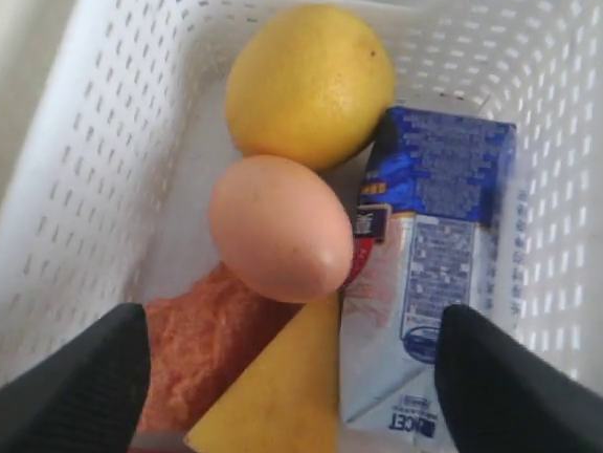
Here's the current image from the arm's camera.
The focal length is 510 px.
| d(the blue-white milk carton located at <429, 270>, the yellow lemon located at <310, 83>) (centimetres) | 7 |
| depth at the egg located at <281, 228> (centimetres) | 16 |
| direct distance the yellow wedge located at <276, 396>–the lattice basket located at <52, 154> (centimetres) | 10 |
| estimated depth of the yellow lemon located at <310, 83> (centimetres) | 17 |
| Euclidean distance pixel <14, 87> to pixel <400, 121> (centimetres) | 17 |
| camera range to pixel <400, 121> (centimetres) | 17 |
| the lattice basket located at <52, 154> camera depth (centimetres) | 13 |
| the blue-white milk carton located at <429, 270> camera distance (centimetres) | 16 |
